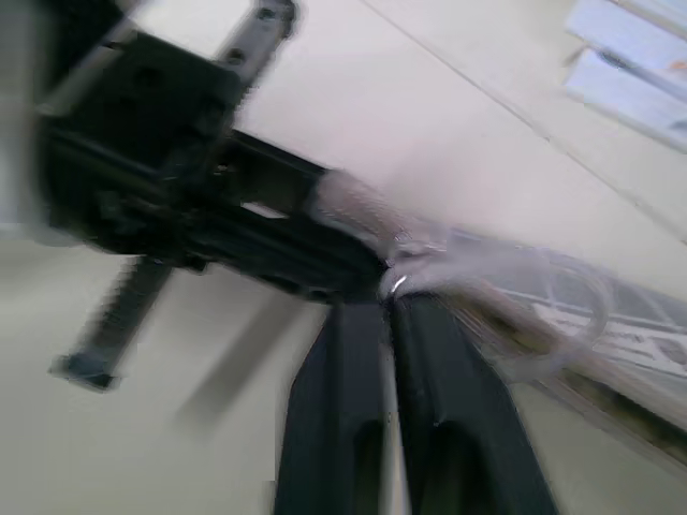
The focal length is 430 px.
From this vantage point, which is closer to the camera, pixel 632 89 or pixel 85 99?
pixel 85 99

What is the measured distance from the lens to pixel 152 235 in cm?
11.3

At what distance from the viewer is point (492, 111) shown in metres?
0.265

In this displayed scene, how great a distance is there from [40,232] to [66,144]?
0.136 feet

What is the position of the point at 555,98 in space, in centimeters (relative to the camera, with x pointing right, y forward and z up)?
(14.6, 28.3, 10.7)

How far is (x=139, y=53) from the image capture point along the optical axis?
0.097 m

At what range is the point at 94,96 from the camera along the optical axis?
0.092 m

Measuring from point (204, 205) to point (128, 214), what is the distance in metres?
0.018

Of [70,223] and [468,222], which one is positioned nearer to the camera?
[70,223]

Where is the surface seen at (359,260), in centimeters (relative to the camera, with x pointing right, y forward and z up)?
(0.5, 10.8, -0.1)

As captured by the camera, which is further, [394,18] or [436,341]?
[394,18]

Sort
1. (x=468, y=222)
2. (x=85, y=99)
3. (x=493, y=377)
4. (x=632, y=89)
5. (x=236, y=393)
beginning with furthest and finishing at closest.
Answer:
(x=632, y=89), (x=468, y=222), (x=236, y=393), (x=85, y=99), (x=493, y=377)

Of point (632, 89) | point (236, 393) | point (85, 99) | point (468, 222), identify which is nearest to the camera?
point (85, 99)

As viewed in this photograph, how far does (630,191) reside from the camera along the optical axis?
0.243 meters

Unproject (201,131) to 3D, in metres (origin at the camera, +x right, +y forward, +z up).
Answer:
(-0.032, 0.099, 0.029)

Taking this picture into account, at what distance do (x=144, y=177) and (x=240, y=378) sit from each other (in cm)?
8.4

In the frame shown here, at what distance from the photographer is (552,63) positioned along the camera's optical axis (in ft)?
1.003

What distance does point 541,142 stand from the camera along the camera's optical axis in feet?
0.839

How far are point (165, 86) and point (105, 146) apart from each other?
20 mm

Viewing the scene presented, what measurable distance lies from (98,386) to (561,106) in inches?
11.87

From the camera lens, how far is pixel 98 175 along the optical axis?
0.309ft

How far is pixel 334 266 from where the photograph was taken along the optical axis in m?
0.109

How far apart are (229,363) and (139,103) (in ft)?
0.304
